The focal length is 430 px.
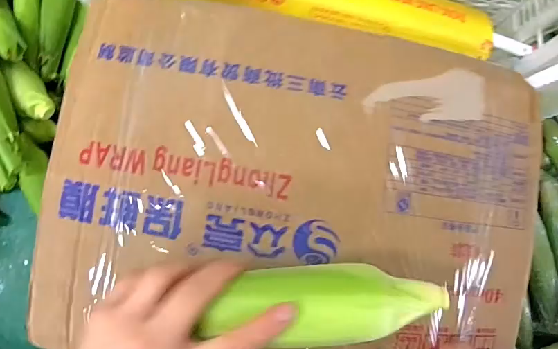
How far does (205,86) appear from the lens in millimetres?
374

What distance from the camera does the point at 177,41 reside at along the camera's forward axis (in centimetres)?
37.5

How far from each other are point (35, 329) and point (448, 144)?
42.4cm

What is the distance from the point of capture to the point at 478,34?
1.569ft

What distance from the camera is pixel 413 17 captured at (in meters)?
0.472

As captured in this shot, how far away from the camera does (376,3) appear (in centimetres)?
46.9

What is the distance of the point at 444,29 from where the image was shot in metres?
0.475

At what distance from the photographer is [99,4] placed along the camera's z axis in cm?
37.2

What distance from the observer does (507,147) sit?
1.323 ft

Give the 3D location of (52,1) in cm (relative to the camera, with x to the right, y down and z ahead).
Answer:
(-36.7, -27.7, 57.8)

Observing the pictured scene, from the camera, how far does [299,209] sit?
366 mm

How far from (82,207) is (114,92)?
0.105m

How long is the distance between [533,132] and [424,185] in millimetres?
153

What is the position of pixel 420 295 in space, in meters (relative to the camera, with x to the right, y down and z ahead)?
(0.096, 0.083, 0.272)

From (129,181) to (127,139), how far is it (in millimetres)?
37

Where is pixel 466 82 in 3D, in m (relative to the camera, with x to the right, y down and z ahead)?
(0.194, -0.096, 0.406)
